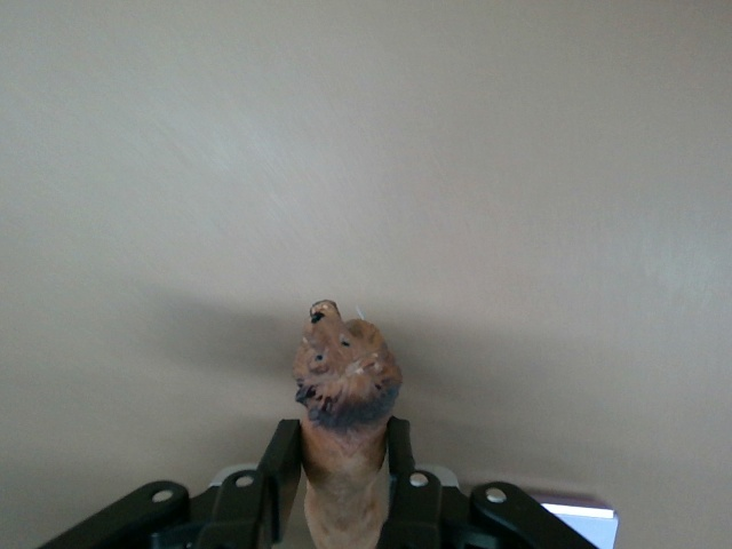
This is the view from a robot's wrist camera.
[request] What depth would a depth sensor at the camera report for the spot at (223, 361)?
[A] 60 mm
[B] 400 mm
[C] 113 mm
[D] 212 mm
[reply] D
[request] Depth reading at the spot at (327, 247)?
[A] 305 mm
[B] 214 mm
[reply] B
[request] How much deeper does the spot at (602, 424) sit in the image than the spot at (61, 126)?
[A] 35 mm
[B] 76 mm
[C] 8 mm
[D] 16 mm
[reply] A
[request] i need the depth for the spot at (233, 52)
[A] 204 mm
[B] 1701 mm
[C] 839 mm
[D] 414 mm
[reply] A
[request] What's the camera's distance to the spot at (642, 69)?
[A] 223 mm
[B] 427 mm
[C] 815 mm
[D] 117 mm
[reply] A
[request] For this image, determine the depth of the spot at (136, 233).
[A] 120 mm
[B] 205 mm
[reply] B
